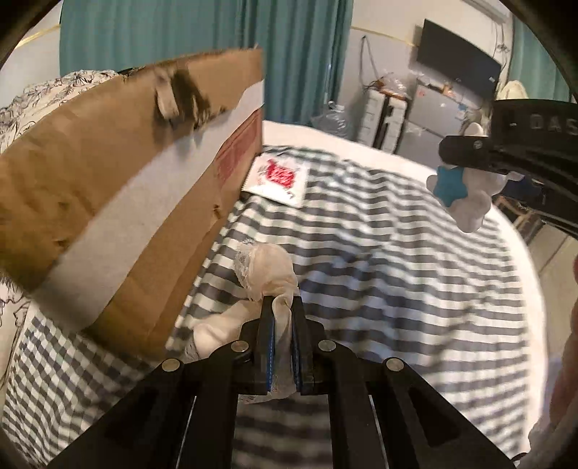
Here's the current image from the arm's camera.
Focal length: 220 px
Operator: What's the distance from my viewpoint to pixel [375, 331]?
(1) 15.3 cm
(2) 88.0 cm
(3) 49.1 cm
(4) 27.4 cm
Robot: (1) 15.3 cm
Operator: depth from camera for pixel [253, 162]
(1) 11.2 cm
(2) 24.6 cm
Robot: (2) 24.6 cm
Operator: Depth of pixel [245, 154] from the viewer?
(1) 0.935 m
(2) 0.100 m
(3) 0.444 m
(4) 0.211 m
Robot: (4) 0.211 m
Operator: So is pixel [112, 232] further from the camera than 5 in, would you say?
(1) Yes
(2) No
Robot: (2) No
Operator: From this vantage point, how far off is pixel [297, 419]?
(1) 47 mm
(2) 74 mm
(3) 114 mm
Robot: (3) 114 mm
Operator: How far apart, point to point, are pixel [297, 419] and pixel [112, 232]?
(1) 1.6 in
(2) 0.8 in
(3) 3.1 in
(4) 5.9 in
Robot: (4) 5.9 in
